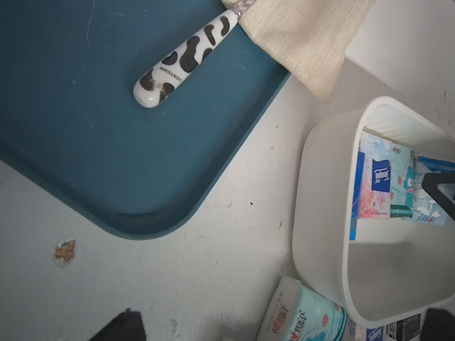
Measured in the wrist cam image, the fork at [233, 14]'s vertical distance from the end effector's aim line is 7 centimeters up.
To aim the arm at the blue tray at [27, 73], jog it 11 centimeters to the left and 5 centimeters up.
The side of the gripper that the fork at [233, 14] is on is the left.
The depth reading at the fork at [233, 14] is 20 centimeters.
